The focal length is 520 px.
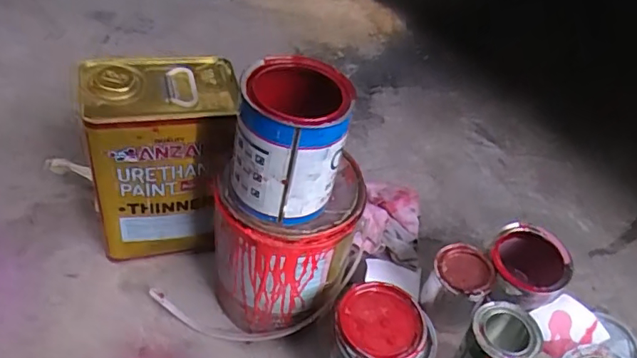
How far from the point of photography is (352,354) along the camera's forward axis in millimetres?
517

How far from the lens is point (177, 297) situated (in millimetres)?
641

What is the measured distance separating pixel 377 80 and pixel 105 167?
58.5cm

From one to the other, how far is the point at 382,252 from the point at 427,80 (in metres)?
0.443

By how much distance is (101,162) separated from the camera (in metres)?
0.539

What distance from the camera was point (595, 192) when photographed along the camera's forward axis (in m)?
0.855

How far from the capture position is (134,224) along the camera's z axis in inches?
24.26

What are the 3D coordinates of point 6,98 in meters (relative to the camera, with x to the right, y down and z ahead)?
(-0.455, -0.118, 0.763)

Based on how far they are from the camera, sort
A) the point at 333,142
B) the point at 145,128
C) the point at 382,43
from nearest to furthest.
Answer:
the point at 333,142, the point at 145,128, the point at 382,43

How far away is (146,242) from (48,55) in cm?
41.4

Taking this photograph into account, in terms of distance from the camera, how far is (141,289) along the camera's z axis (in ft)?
2.081

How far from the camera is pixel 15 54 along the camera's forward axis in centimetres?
77.4

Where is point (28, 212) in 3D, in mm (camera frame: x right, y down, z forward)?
(-387, 44, 699)

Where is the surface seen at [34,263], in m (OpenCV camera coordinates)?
(-0.356, 0.106, 0.656)

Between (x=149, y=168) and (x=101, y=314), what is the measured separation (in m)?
0.199

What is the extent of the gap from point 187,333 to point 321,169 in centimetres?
29.6

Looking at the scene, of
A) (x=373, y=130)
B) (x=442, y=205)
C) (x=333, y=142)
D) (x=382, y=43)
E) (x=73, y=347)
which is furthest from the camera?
(x=382, y=43)

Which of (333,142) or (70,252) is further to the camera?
(70,252)

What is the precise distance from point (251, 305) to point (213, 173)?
0.517 feet

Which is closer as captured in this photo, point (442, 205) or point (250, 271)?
point (250, 271)

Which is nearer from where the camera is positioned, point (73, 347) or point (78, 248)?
point (73, 347)

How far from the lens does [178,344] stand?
0.614m

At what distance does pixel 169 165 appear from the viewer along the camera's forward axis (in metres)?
0.559
